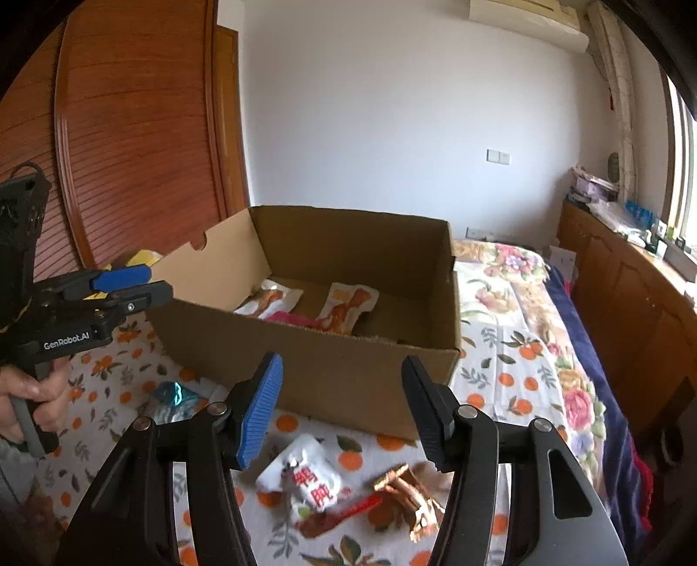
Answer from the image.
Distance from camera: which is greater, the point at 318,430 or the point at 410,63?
The point at 410,63.
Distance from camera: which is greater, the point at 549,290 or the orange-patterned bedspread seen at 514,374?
The point at 549,290.
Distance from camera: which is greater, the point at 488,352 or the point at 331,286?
The point at 331,286.
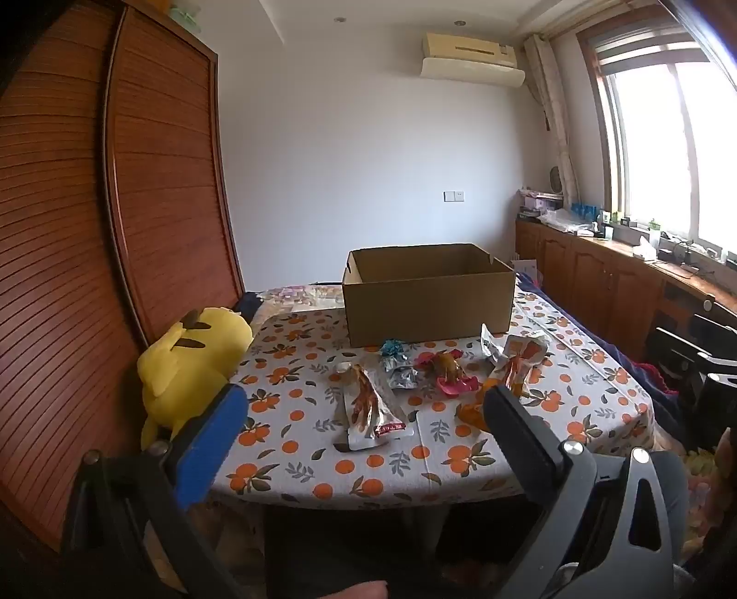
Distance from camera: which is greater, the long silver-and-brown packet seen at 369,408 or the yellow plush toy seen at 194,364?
The yellow plush toy.
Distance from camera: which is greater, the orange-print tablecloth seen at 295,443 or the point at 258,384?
The point at 258,384.
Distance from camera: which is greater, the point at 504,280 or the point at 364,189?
The point at 364,189.
